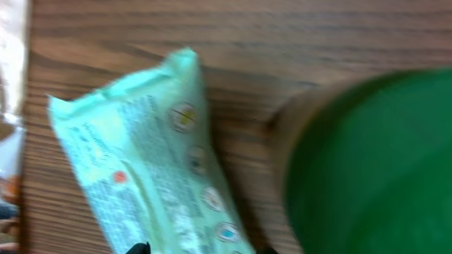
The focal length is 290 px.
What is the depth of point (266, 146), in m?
0.15
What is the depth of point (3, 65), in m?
0.15
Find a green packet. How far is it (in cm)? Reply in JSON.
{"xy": [133, 133], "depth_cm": 12.8}
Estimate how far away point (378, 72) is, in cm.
13.5
